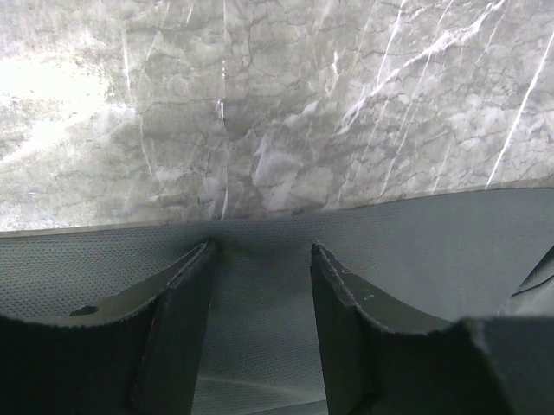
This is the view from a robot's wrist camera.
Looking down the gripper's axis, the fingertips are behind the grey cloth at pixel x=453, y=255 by 35 mm.
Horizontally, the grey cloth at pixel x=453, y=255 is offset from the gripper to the right.
